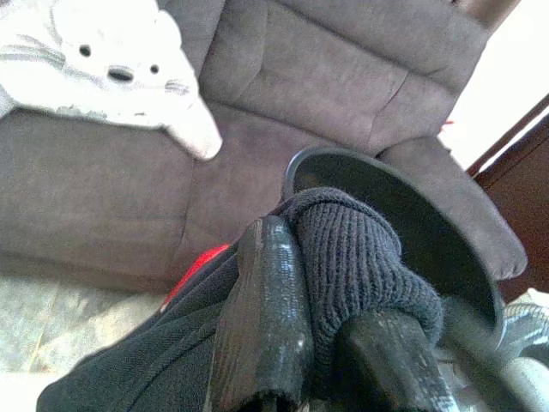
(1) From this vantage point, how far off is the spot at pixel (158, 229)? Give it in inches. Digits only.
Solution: 25.9
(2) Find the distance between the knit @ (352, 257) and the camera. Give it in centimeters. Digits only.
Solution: 6.3
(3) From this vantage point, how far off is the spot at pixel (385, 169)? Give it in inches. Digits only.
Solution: 21.9
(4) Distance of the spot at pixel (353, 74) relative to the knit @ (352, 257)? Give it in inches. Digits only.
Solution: 42.1
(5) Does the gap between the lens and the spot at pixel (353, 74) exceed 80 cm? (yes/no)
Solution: yes
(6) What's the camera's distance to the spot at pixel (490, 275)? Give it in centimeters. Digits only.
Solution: 45.8
